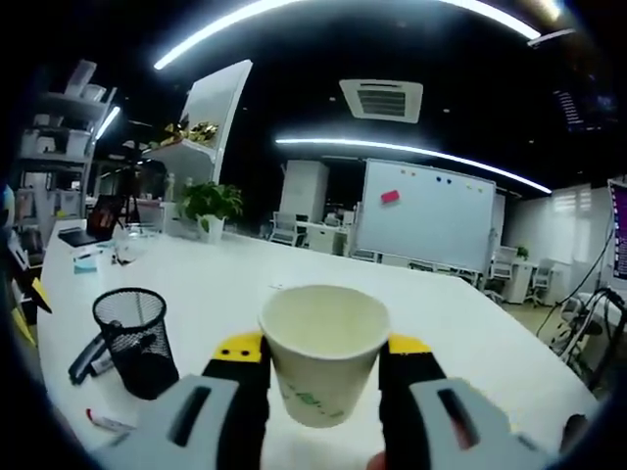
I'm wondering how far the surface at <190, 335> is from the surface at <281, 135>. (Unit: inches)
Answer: ~178.2 inches
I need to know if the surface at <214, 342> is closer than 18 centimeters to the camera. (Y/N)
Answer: N
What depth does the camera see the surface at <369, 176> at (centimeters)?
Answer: ~125.0 centimeters
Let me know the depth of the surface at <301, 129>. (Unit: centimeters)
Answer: ~371.8 centimeters
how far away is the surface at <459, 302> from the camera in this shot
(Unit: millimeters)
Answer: ~542 millimeters
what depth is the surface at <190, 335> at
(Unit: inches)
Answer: ~9.5 inches
